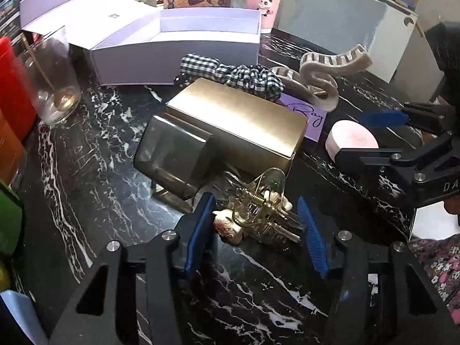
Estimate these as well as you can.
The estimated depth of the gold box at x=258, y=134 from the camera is 12.4 cm.
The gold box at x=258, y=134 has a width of 5.2 cm.
